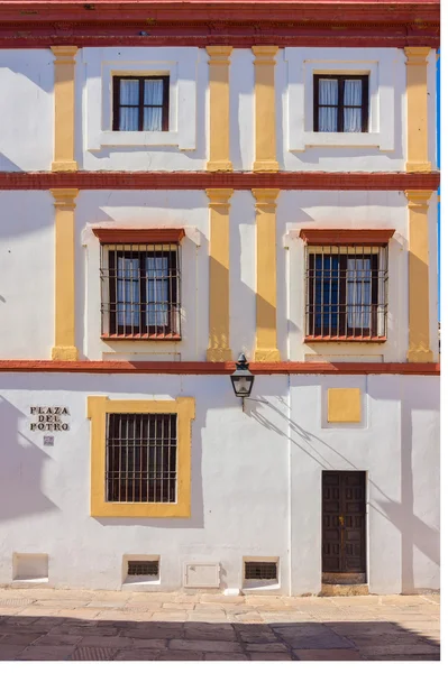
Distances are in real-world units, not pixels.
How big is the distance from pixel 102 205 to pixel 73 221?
49cm

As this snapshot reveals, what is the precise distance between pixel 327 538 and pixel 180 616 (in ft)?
8.15

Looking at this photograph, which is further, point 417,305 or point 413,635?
point 417,305

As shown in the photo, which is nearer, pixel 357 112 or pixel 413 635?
pixel 413 635

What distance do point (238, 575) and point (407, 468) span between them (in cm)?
286

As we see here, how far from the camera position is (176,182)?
383 inches

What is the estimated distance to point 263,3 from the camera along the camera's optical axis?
962cm

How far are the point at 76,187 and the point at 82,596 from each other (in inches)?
230

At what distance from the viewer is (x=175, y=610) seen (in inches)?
339

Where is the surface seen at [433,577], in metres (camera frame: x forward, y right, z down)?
(9.46, 2.99, 3.43)

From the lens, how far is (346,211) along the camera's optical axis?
973cm

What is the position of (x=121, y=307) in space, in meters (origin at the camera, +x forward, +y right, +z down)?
(9.79, -1.51, -0.42)

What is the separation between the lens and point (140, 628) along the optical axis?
763 centimetres

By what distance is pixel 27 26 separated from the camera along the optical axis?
32.3ft

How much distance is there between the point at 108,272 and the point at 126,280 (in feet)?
0.96

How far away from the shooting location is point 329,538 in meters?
9.59

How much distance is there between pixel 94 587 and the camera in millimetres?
9523

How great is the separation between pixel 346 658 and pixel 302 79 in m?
7.72

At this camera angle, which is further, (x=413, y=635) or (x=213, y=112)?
(x=213, y=112)

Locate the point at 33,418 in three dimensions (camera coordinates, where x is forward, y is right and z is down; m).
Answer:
(9.65, -2.77, 1.20)

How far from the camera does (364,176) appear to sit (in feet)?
31.8
